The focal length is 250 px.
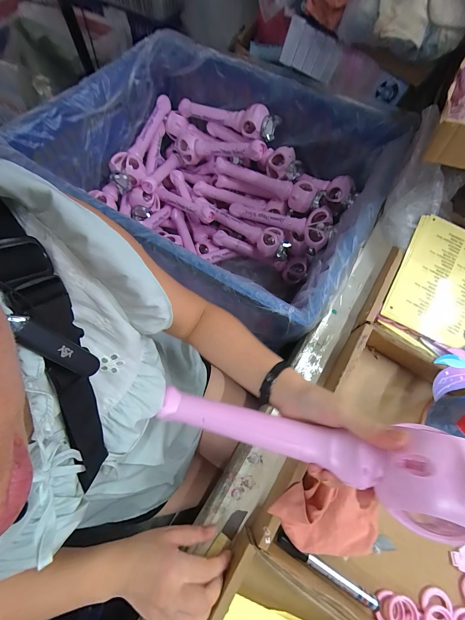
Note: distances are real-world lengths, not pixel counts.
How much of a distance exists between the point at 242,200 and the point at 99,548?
2.935ft

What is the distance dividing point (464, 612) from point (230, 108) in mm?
1156

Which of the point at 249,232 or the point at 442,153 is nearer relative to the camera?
the point at 442,153

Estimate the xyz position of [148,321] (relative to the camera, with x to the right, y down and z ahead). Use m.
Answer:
(-0.086, 0.013, 0.252)

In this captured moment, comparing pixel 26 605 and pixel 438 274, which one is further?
pixel 438 274

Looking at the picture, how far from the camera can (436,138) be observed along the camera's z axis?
420 mm

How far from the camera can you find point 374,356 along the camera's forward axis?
44.0 cm

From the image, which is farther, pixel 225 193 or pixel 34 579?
pixel 225 193

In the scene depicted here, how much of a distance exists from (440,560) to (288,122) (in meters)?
0.996

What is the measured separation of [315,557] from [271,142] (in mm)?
963

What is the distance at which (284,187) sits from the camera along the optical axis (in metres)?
0.797

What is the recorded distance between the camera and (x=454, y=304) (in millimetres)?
441

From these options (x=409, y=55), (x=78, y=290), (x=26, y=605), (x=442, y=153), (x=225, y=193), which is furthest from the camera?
(x=225, y=193)

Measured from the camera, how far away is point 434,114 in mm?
496

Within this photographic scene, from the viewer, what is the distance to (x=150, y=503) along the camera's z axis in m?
0.405

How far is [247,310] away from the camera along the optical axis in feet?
1.535

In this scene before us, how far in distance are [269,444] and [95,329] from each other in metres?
0.215

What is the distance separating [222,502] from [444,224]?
59.3cm

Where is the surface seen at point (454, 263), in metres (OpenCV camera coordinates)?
(0.382, -0.077, 0.459)

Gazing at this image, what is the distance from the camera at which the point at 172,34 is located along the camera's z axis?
2.355ft

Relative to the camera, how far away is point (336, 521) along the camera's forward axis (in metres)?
0.319

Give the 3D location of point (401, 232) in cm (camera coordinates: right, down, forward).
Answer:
(30.7, -13.9, 48.7)

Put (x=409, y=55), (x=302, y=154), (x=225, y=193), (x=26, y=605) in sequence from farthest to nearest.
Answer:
(x=225, y=193) → (x=302, y=154) → (x=409, y=55) → (x=26, y=605)
